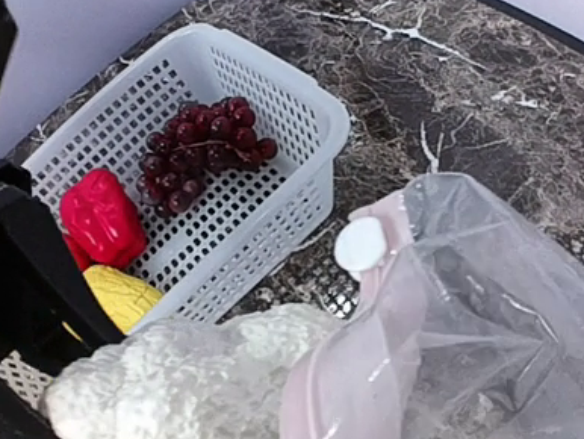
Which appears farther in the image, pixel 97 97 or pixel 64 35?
pixel 64 35

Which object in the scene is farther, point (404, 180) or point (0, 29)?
point (404, 180)

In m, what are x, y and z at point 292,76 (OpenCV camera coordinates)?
(0.000, -0.108, 0.385)

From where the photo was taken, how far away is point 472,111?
439 mm

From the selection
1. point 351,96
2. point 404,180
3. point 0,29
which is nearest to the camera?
point 0,29

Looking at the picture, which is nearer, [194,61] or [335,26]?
[194,61]

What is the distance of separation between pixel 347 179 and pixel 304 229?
0.226ft

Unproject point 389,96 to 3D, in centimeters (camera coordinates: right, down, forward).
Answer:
(9.3, -11.9, 48.4)

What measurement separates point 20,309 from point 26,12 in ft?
2.135

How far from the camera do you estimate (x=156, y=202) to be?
18.66 inches

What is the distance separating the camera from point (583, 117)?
394 mm

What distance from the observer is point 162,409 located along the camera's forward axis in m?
0.106

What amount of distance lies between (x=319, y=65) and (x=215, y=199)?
0.188m

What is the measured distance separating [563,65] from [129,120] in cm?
42.9

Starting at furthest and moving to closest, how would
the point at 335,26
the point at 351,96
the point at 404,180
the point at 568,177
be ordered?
the point at 335,26 > the point at 351,96 > the point at 404,180 > the point at 568,177

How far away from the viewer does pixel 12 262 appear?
0.500 feet

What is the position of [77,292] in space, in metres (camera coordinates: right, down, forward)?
(-0.066, 0.022, 0.149)

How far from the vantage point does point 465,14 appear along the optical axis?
1.666 ft

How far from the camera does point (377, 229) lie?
13.7 cm

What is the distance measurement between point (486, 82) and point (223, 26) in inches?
14.50

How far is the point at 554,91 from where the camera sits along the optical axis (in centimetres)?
41.8

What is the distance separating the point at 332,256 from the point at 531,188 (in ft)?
0.559

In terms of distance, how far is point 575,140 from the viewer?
1.267 feet
